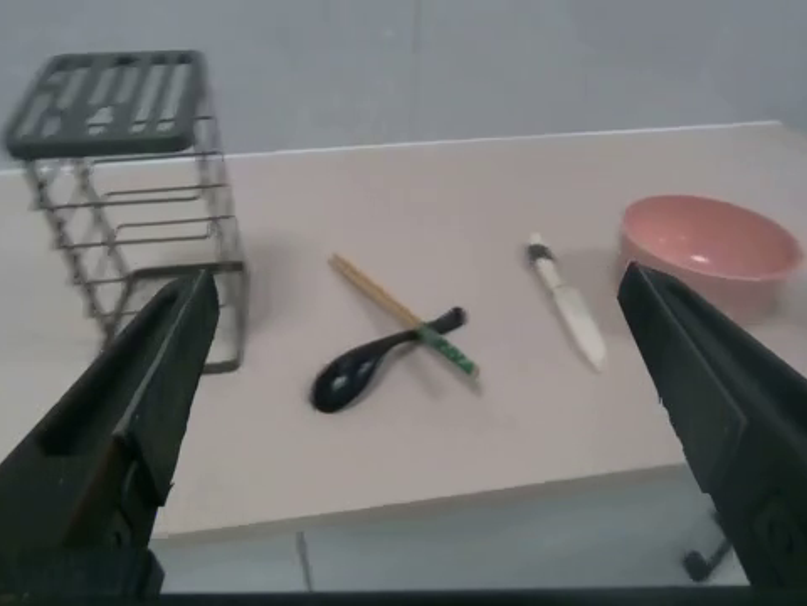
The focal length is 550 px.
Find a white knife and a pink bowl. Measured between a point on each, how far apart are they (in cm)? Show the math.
White knife: pixel (569, 300), depth: about 51.9 cm
Pink bowl: pixel (695, 236), depth: about 55.5 cm
Offset across the image: about 15.6 cm
Depth offset = 55.5 - 51.9 = 3.6 cm
Distance = sqrt(offset across the image^2 + depth offset^2) = sqrt(15.6^2 + 3.6^2) = 16.0 cm
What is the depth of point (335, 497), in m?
0.36
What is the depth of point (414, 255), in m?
0.59
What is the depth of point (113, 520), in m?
0.08
